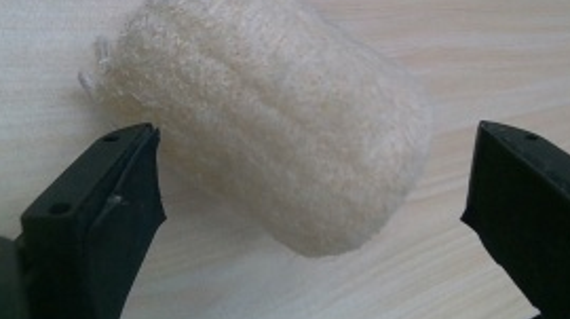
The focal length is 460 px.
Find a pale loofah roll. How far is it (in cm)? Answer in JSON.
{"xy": [267, 134], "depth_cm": 10.9}
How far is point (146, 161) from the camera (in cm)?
9.1
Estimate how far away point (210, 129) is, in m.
0.112
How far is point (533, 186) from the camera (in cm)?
8.0
